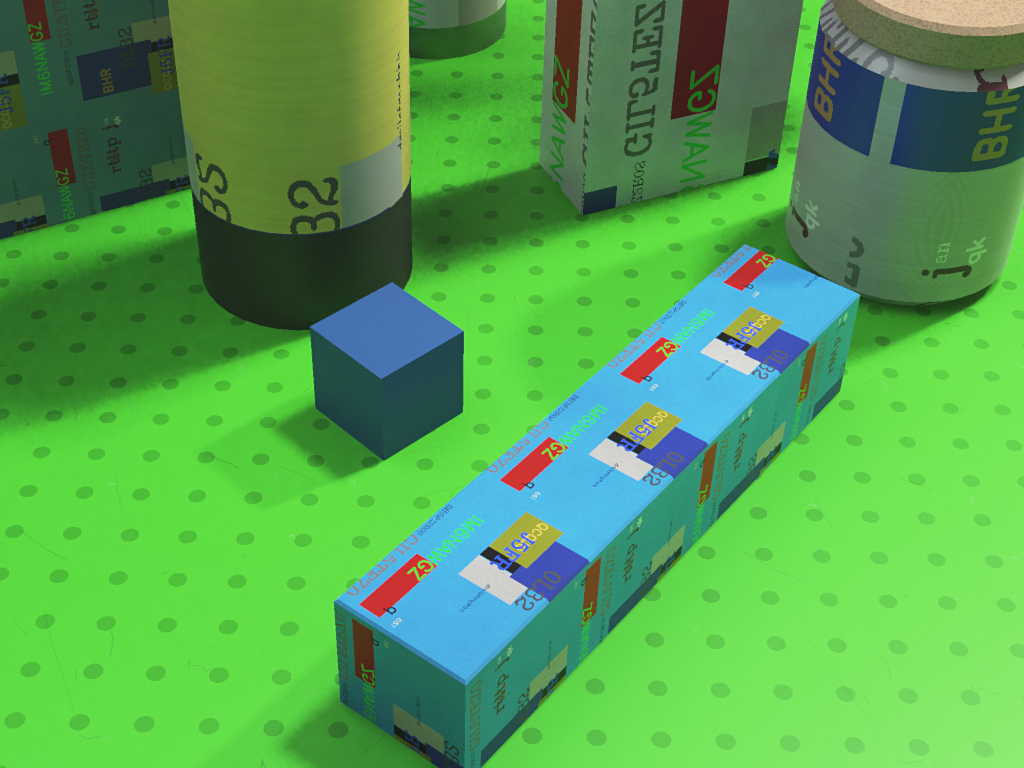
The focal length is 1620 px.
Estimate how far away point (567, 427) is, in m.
0.463
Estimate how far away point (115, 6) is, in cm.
56.2
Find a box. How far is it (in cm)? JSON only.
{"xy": [588, 511], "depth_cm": 43.8}
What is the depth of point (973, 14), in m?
0.513
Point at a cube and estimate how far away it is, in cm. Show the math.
Location: (388, 370)
Edge pixels: (350, 305), (428, 433)
Size in the image = sqrt((428 - 350)^2 + (433 - 305)^2) = 150 px
Real size ≈ 4.8 cm
Distance = focal length * real size / size in the image = 1620 * 4.8 / 150 = 51.8 cm
